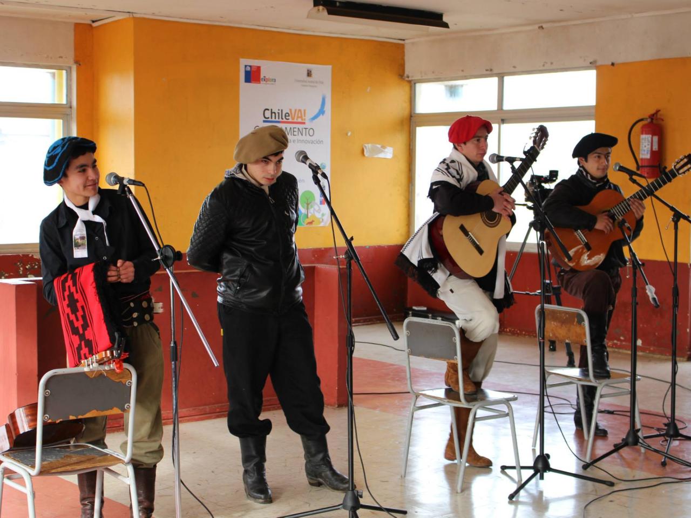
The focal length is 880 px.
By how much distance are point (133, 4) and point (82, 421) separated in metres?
4.81

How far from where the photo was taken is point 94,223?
3.48m

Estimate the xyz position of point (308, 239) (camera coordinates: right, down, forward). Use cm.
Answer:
(-38, -20, 896)

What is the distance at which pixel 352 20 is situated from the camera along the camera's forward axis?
7652mm

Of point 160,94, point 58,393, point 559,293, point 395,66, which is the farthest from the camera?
point 395,66

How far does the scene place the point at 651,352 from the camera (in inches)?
305

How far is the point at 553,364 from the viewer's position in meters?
7.25

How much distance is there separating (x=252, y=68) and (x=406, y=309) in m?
3.09

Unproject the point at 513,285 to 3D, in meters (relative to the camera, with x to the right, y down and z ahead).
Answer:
(1.67, 0.27, 8.73)

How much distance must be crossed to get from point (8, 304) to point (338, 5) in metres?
4.17

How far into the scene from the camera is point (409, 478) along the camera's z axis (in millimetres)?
4387

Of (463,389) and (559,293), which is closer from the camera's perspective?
(463,389)

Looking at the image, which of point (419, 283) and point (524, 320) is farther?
point (524, 320)

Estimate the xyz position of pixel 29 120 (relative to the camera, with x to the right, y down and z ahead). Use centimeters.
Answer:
(-289, -127, 803)

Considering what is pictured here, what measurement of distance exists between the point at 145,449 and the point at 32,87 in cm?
539

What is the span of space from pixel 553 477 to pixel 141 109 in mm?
5040

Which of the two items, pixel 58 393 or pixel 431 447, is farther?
pixel 431 447

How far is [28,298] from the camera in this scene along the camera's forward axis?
4.50m

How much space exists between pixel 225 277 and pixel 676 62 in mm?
5116

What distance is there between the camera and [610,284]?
5.17 meters

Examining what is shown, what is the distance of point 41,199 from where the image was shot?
26.8 feet

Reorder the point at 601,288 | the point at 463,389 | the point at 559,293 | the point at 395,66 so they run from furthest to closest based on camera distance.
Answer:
the point at 395,66 → the point at 559,293 → the point at 601,288 → the point at 463,389

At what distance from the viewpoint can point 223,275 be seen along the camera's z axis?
13.2 feet
